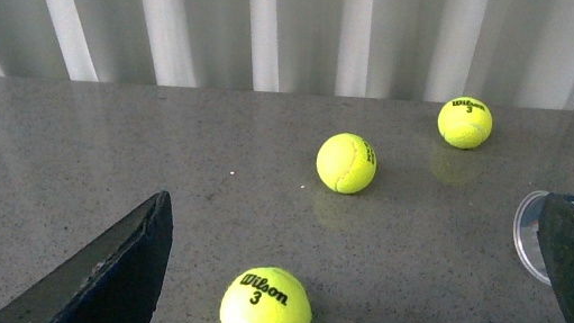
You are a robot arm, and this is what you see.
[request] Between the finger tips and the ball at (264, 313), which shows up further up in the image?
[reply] The finger tips.
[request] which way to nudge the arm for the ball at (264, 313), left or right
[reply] Left.
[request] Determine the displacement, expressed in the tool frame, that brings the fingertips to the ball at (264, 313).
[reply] 4.1 cm to the left, then 20.6 cm down, then 12.5 cm forward.
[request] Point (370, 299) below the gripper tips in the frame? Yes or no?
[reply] Yes.
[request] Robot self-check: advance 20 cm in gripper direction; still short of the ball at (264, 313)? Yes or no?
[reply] no
